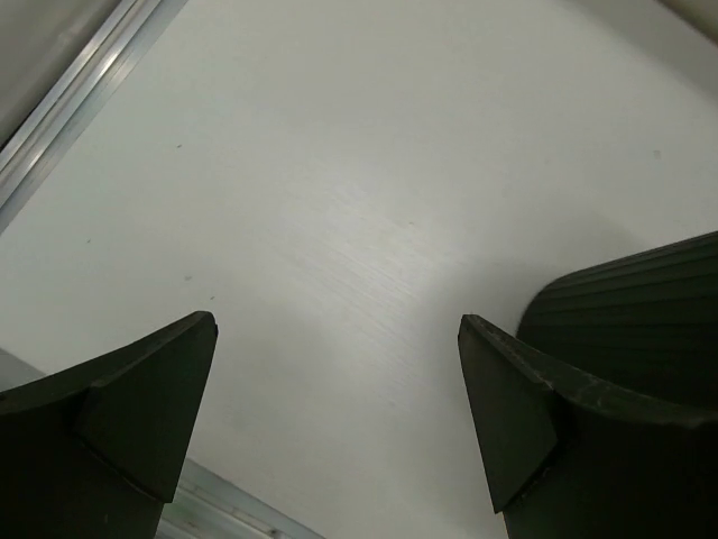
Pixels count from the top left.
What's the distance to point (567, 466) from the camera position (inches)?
about 2.9 inches

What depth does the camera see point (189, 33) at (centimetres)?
about 42.3 centimetres

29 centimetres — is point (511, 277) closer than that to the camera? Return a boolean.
false

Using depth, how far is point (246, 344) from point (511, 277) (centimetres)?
about 26.9 centimetres

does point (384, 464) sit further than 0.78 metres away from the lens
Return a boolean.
false

